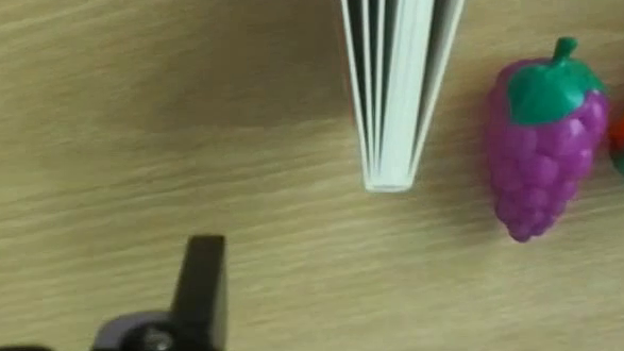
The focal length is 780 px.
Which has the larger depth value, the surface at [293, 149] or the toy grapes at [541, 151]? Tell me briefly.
I'd go with the surface at [293, 149].
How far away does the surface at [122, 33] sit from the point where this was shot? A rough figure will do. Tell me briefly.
The surface at [122, 33] sits about 0.31 m away.
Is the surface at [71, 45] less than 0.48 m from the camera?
yes
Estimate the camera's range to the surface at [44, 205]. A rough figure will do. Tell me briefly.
About 0.33 m from the camera.
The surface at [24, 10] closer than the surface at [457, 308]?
yes
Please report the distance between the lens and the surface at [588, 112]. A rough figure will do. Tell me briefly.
Around 0.28 m.
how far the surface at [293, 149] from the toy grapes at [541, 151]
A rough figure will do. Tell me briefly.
0.10 m
